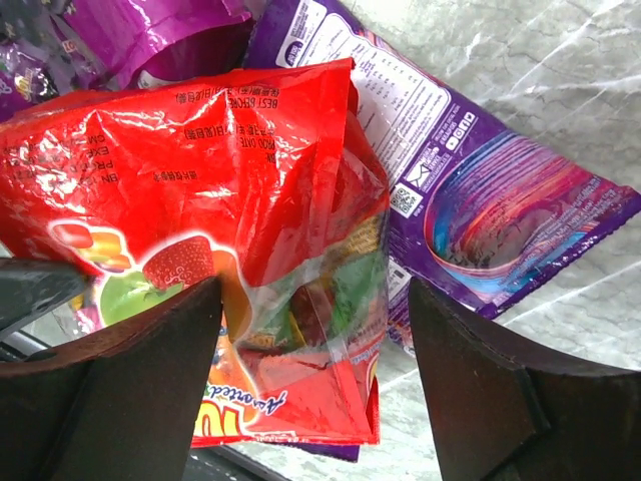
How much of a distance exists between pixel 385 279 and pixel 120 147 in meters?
0.108

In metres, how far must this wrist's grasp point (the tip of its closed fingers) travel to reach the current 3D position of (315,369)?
0.034

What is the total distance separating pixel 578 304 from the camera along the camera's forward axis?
199mm

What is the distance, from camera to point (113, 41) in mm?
143

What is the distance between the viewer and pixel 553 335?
210 millimetres

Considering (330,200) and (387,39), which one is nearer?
(330,200)

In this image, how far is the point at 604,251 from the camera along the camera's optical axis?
0.607ft

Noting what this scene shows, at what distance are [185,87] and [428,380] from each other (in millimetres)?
115

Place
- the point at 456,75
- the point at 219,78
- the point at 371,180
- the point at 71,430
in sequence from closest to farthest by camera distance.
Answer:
the point at 71,430, the point at 219,78, the point at 371,180, the point at 456,75

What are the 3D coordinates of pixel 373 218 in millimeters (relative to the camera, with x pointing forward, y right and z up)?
(146, 17, 7)

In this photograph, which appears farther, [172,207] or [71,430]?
[172,207]

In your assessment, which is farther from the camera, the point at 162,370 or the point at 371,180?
the point at 371,180

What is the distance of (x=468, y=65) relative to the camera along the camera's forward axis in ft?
0.545

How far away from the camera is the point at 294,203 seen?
120 millimetres

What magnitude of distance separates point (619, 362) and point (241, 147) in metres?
0.222

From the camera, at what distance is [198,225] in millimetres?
129

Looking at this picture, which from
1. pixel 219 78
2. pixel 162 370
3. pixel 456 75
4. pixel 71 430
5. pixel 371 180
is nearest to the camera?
pixel 71 430

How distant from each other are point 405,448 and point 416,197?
0.198 metres

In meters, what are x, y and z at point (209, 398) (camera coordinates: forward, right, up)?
(0.161, -0.049, -0.066)

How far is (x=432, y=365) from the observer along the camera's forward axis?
11.6 centimetres

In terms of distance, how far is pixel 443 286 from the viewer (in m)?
0.181

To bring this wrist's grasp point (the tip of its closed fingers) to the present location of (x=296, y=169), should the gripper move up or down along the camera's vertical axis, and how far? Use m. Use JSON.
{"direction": "up", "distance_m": 0.038}

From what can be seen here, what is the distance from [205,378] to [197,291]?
1.18 inches

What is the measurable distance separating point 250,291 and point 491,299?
0.374 feet

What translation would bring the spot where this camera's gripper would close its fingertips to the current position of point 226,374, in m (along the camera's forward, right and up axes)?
(0.005, -0.035, -0.035)

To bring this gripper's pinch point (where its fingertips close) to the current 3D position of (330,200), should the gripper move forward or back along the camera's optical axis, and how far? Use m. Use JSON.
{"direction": "back", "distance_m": 0.027}

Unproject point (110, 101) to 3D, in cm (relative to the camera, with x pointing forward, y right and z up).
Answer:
(11.9, -6.6, 4.2)
